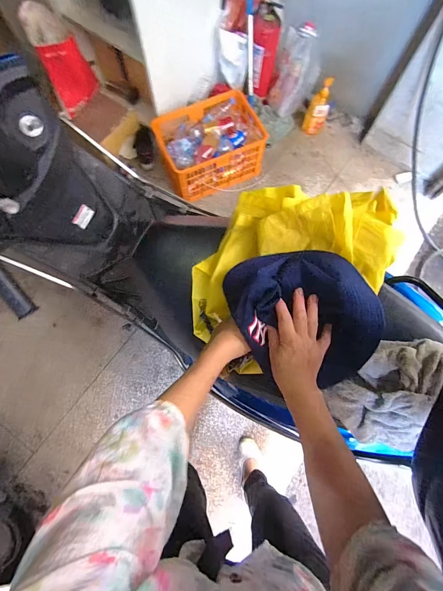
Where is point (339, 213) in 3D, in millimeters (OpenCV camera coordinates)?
(191, -133, 479)

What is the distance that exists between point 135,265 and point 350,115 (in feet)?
4.50

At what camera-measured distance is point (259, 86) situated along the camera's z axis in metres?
1.44

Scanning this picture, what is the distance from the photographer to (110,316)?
1.32 m

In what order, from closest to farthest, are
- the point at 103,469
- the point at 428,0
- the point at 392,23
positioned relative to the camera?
the point at 103,469 < the point at 428,0 < the point at 392,23

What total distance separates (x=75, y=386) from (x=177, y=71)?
143.4cm

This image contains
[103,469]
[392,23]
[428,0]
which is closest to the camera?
[103,469]

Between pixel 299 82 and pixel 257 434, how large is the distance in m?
1.59

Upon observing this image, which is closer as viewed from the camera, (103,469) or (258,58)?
(103,469)

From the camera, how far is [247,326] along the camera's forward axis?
0.45 metres

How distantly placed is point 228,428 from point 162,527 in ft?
3.14

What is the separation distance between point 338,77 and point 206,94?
668mm

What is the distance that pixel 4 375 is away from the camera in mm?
1247

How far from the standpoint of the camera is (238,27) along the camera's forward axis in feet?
4.15

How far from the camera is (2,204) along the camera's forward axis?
0.66 metres

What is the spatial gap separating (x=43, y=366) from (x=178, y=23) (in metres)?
1.50

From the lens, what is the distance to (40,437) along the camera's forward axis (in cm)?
116.8

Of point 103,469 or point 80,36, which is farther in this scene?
point 80,36

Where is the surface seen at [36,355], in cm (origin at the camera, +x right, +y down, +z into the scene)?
(-81.0, 26.4, 129.4)

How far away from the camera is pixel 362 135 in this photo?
1.56 metres

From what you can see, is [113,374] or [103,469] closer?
[103,469]

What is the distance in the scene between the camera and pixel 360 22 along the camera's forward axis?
1286mm

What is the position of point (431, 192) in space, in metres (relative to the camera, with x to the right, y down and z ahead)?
(0.990, -0.487, 1.391)
